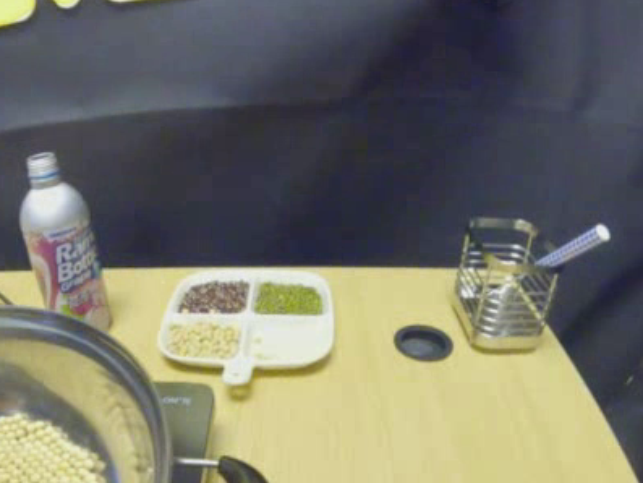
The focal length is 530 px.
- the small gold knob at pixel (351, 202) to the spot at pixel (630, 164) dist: Not found
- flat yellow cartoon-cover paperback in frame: False
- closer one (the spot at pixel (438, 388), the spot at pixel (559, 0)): The spot at pixel (438, 388)
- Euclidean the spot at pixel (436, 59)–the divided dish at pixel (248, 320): 16.7 in
